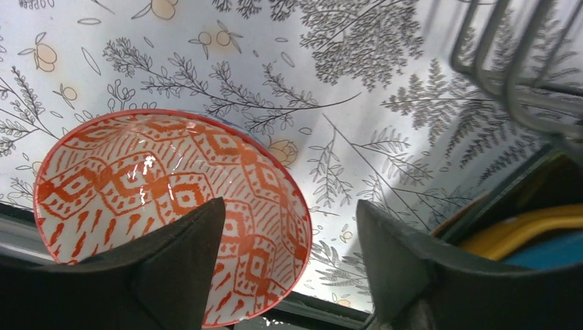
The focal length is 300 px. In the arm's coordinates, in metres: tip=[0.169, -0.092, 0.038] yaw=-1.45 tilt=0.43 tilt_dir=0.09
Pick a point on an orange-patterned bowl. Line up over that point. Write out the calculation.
Orange-patterned bowl: at (159, 199)
Where the gripper would land: (288, 205)
Offset right in the image ≈ -0.074 m
Offset up in the image ≈ -0.007 m (measured in the arm's xy plane; from this camera angle, the point appears above the landing spot)
Image right, in the arm's axes = (cos(yaw), sin(yaw)) = (cos(-1.45), sin(-1.45)) = (0.121, -0.993)
Image up, in the arm's axes = (-sin(yaw), cos(yaw)) = (0.993, 0.121)
Move = offset right × image right + offset up × image up = -0.074 × (0.121, -0.993) + (-0.007) × (0.993, 0.121) = (-0.016, 0.073) m
Target = tip + move = (0.169, -0.092) + (-0.016, 0.073) = (0.153, -0.019) m
Length of the move = √((-0.016)² + 0.073²) = 0.075 m
Lined up to begin with (within 0.02 m)? 0.075 ≥ 0.02, so no
